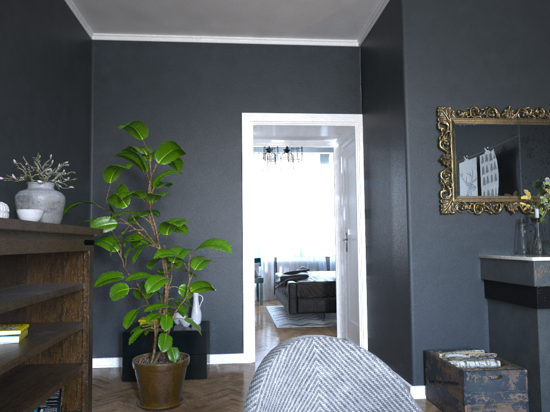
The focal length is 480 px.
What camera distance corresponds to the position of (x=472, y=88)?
3.44 metres

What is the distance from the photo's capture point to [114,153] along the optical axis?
4310 mm

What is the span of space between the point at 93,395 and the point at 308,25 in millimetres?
3472

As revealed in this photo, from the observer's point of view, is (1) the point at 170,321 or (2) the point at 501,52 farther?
(2) the point at 501,52

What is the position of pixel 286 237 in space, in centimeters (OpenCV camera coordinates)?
(21, 46, 898)

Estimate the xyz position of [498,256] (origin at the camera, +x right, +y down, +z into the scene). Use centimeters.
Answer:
(146, 28, 311)

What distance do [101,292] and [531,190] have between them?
3577mm

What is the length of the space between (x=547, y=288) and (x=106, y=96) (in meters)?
3.80

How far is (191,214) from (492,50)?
277 centimetres

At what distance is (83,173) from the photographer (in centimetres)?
409

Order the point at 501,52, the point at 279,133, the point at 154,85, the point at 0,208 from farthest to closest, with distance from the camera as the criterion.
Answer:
the point at 279,133
the point at 154,85
the point at 501,52
the point at 0,208

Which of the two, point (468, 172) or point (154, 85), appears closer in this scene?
point (468, 172)

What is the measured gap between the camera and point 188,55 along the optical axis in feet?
14.5

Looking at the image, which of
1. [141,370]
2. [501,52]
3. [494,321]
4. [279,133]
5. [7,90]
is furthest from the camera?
[279,133]

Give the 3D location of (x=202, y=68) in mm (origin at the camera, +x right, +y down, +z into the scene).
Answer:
(-672, -1348, 4431)

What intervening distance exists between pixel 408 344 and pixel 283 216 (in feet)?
18.8

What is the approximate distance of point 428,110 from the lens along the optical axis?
3.40m

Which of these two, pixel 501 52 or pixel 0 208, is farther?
pixel 501 52

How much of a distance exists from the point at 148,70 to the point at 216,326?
7.97 feet

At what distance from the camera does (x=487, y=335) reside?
3.34 m

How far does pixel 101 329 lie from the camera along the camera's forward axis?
166 inches

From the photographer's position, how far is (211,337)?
4286 mm

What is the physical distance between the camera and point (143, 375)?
10.0 feet
